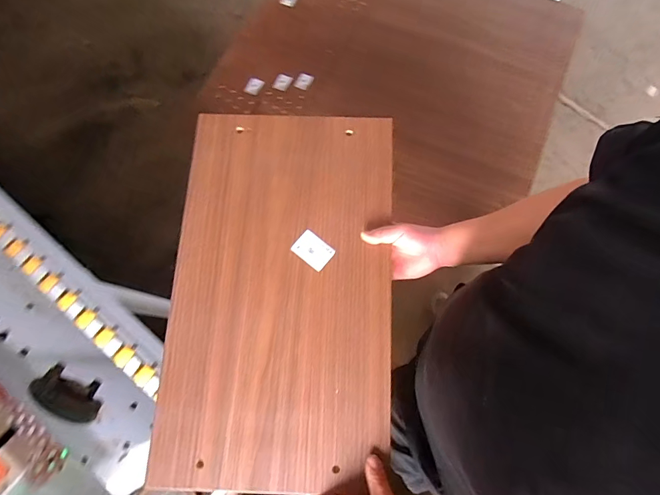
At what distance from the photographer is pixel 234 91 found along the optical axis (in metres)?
1.347

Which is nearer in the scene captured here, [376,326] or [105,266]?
[376,326]

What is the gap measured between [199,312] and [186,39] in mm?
1879

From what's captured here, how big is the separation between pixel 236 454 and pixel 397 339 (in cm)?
103.2

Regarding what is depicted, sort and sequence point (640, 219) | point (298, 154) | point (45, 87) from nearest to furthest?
point (640, 219), point (298, 154), point (45, 87)

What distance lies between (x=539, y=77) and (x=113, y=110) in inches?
74.83

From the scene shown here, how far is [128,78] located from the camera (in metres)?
1.940

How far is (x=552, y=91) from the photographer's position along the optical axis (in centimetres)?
142.4

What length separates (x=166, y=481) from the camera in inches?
20.58

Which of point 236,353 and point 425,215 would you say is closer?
point 236,353

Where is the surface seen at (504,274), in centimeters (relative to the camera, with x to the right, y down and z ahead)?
(16.1, 2.5, 33.8)

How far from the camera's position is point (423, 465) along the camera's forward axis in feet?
1.833

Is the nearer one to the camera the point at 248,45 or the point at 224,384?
the point at 224,384

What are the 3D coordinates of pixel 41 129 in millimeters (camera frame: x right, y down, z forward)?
(-1284, -525, 1768)

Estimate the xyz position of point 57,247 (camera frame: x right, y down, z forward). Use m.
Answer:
(-0.554, 0.001, 0.800)

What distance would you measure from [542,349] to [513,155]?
3.938 feet

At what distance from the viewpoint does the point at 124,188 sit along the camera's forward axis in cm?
163.8

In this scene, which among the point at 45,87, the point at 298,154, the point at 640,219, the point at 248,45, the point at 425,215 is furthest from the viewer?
the point at 45,87

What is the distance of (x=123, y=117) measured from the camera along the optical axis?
1.687 metres

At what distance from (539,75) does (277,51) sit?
100.6 centimetres

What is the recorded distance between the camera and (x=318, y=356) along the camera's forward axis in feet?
1.839

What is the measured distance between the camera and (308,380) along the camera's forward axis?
1.810ft

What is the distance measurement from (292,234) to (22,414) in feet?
1.940
